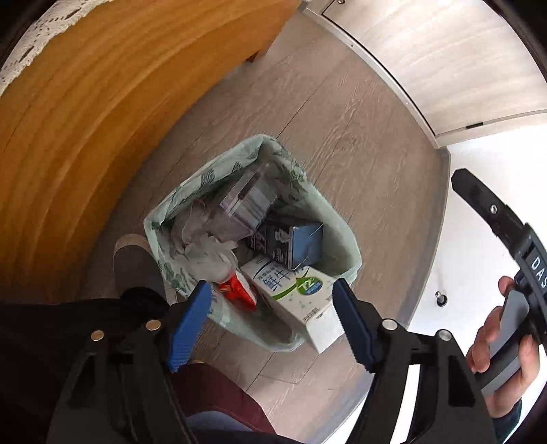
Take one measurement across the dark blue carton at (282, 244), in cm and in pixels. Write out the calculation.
Physical size ≈ 6.0 cm
Edge pixels: (281, 264), (284, 222)
Size in pixels = √((284 - 281)² + (264 - 222)²) = 42 px
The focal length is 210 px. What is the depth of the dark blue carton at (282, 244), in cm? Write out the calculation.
Depth = focal length · physical size / size in pixels = 210 · 6.0 / 42 = 30.0 cm
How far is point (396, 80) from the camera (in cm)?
61.9
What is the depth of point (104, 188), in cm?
21.8
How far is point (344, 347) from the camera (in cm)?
54.9
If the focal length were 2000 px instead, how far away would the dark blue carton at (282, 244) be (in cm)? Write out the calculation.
Depth = focal length · physical size / size in pixels = 2000 · 6.0 / 42 = 285.7 cm
